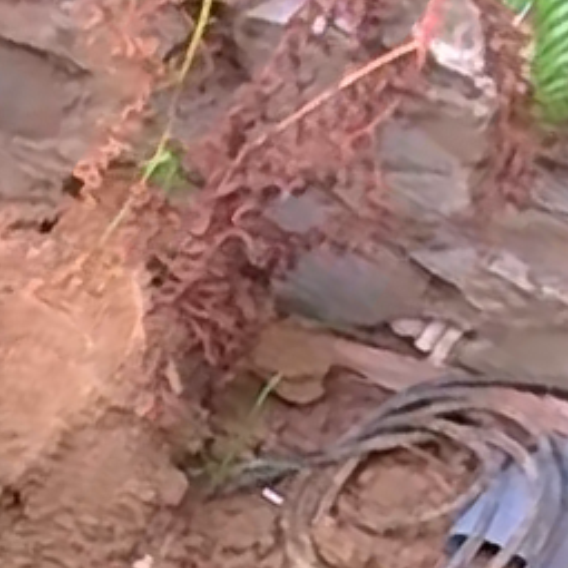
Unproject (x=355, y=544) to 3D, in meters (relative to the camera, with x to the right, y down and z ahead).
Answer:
(0.074, 0.268, 1.375)

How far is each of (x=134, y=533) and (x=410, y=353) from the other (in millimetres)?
391

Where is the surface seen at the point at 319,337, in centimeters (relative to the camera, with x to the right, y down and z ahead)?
(3.9, 5.9, 149.0)

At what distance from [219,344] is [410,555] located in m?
0.29

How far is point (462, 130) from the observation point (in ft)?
3.85

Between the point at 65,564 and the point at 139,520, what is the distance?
0.09 metres

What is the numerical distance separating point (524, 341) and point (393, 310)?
5.46 inches

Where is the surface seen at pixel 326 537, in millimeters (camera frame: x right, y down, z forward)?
(44, 261, 1372)

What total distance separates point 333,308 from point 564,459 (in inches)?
11.54

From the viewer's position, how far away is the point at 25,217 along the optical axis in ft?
4.71

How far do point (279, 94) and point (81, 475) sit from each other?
438 mm

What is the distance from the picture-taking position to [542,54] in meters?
1.10

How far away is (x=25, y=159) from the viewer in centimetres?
138.1

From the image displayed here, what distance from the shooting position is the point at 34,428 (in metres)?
1.27

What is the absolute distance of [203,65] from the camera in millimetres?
1138

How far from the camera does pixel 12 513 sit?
128.1cm

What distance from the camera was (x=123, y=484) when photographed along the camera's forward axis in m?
1.25

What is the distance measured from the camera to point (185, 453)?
1.35m
